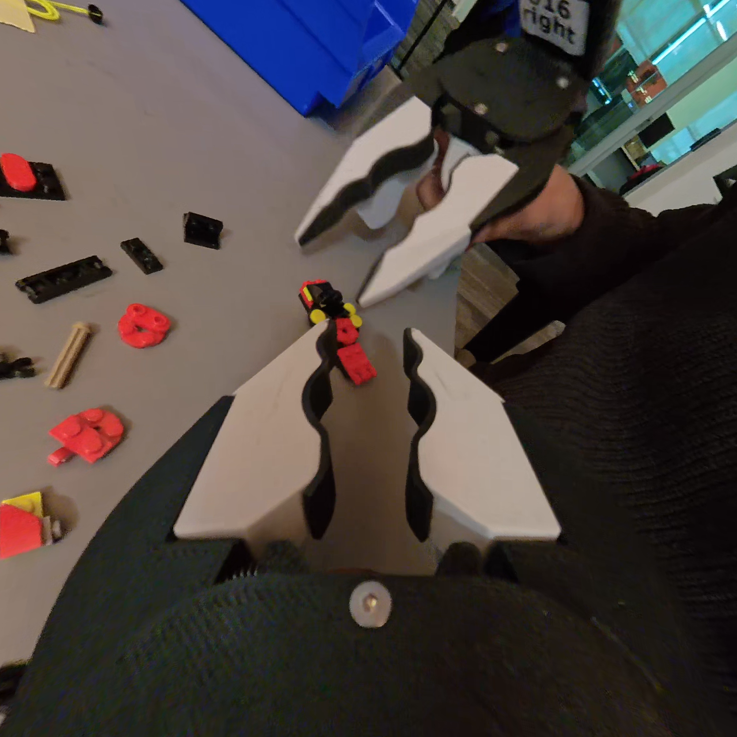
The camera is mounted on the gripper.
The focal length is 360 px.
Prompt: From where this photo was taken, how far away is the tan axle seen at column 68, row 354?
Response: 12.6 cm.

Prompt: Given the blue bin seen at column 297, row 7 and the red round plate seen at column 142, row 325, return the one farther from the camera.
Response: The blue bin.

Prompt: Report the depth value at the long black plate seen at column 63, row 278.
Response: 13.5 cm.

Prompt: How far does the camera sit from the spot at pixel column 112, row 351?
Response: 13.9 cm.

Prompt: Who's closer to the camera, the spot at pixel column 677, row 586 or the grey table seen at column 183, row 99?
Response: The spot at pixel column 677, row 586.

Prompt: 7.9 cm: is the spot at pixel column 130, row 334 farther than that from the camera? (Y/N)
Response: Y.

